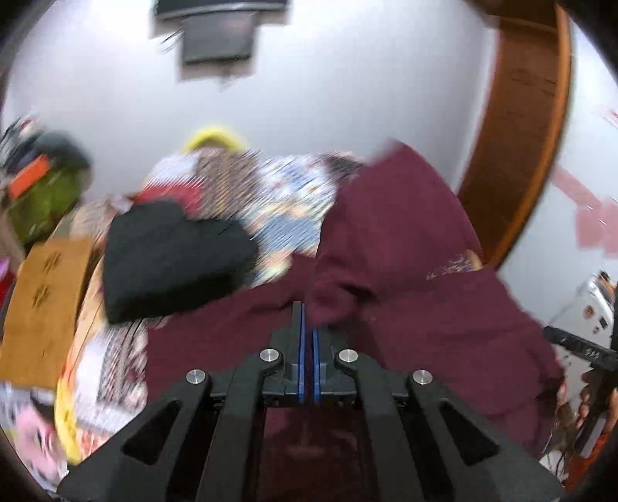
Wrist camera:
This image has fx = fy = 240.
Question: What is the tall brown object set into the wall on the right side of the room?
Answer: It is a wooden door.

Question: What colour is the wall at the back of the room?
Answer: White

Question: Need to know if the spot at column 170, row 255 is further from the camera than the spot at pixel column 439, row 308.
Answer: Nope.

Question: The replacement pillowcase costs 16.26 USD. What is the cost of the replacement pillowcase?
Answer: The replacement pillowcase costs 16.26 USD.

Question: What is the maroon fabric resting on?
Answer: A bed with patterned covers

